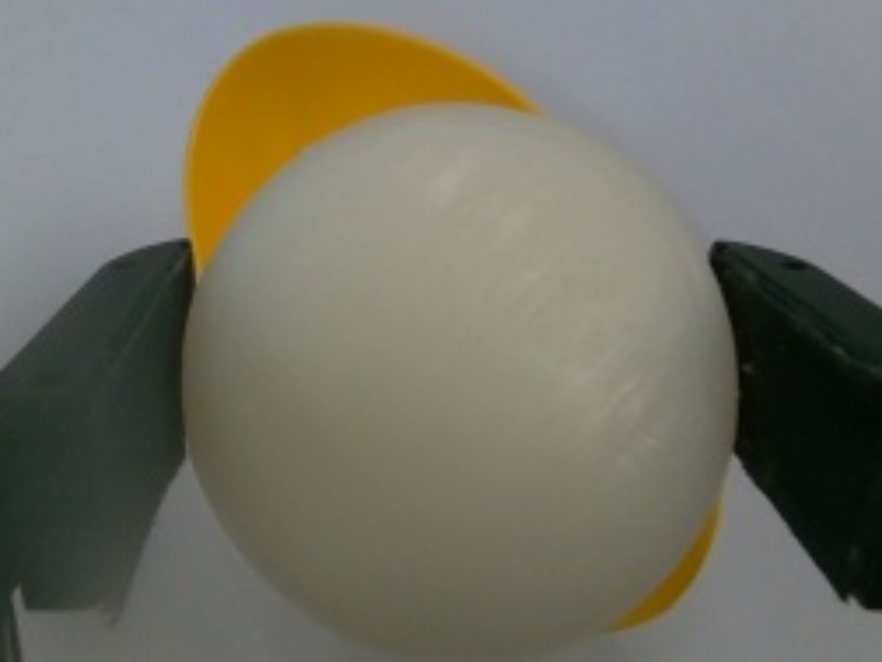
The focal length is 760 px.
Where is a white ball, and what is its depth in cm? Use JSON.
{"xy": [460, 355], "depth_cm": 7.3}
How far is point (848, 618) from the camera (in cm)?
15.8
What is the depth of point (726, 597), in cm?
16.1
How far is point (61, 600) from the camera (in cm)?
6.8
